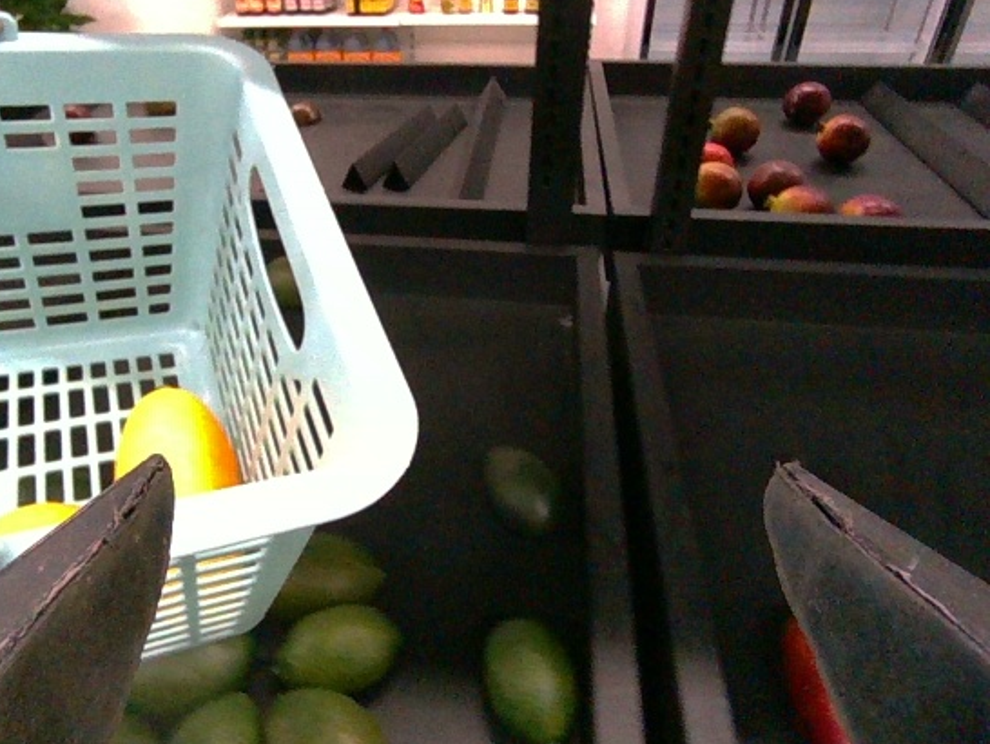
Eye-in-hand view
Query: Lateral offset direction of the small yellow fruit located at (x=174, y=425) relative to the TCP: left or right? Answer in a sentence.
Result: Relative to the end effector, the small yellow fruit located at (x=174, y=425) falls on the left.
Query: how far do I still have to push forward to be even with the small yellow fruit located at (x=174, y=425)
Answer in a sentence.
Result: The small yellow fruit located at (x=174, y=425) lies ahead of the gripper tips, along the gripper axis, by 7.9 in.
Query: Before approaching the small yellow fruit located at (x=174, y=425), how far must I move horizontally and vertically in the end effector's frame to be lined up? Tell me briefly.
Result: It's 4.8 in left and 5.8 in down.
